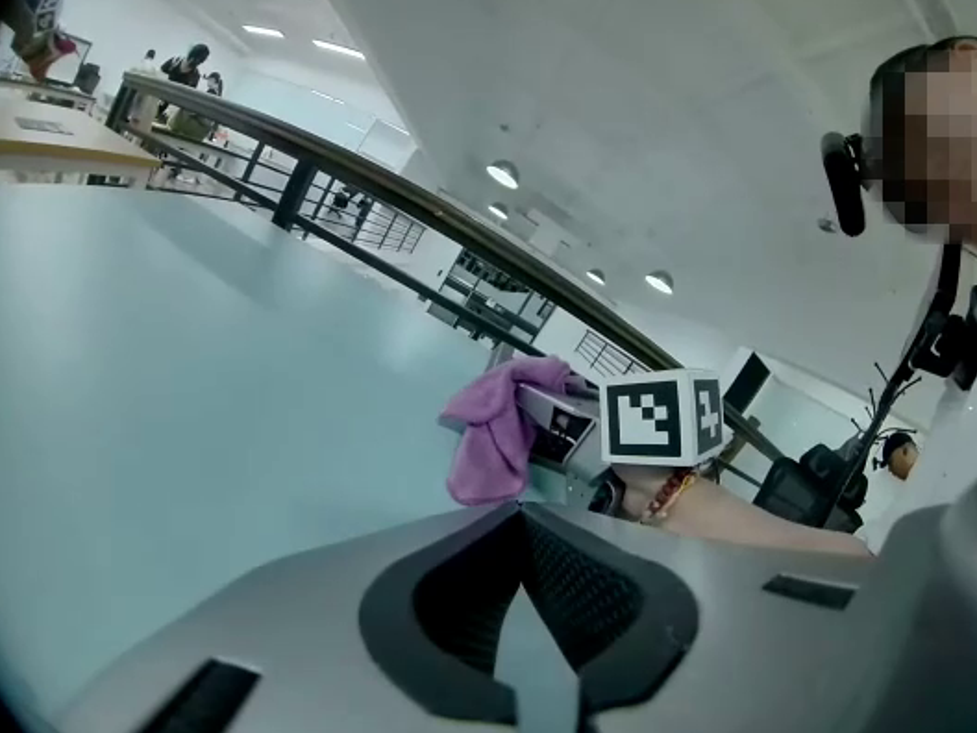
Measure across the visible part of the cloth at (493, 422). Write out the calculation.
True size ≈ 10.1 cm
Edges: (453, 398), (531, 444)
Size in the image = √((531 − 453)² + (444 − 398)²) = 91 px
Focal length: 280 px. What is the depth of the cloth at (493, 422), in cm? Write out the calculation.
Depth = focal length × true size ÷ size in the image = 280 × 10.1 ÷ 91 = 31.1 cm
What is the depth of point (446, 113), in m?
3.266
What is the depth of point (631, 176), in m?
3.458
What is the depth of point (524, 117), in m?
3.309
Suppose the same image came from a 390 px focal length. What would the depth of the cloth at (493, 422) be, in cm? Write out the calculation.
Depth = focal length × true size ÷ size in the image = 390 × 10.1 ÷ 91 = 43.3 cm
